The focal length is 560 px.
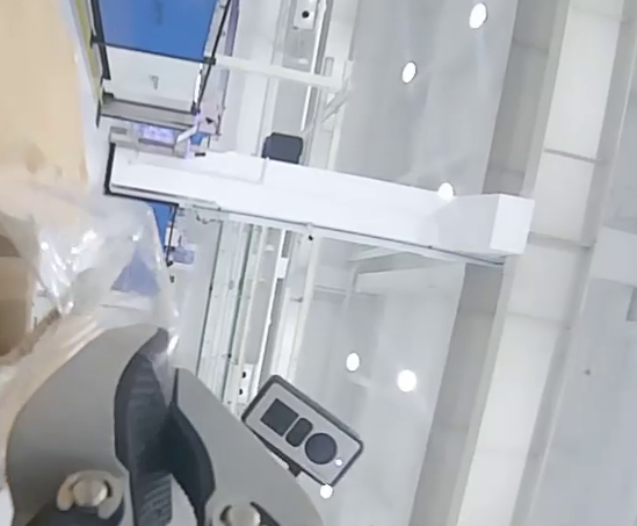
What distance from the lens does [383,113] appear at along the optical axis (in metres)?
9.005

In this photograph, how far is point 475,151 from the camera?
889.3 cm

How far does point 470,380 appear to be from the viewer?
27.885ft

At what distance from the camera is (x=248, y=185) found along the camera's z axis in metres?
8.058

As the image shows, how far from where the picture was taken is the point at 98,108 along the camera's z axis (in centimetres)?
653.6

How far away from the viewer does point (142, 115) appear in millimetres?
6898

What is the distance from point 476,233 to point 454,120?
1.682 metres

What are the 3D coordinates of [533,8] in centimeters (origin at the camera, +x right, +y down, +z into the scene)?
(271.2, -327.5, 875.1)

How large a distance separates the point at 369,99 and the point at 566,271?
141.02 inches

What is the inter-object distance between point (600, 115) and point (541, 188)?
3.668 ft

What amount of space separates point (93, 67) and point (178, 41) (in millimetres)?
1060

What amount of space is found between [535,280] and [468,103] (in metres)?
2.610

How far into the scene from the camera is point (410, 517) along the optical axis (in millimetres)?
8211

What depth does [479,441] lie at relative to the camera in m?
8.174

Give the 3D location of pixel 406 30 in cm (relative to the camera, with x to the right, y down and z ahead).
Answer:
(114.8, -321.1, 902.2)

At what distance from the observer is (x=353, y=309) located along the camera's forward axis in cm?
927.3

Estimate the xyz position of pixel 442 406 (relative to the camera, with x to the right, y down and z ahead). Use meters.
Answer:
(1.831, 2.140, 8.704)

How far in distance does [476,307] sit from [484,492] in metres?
2.663
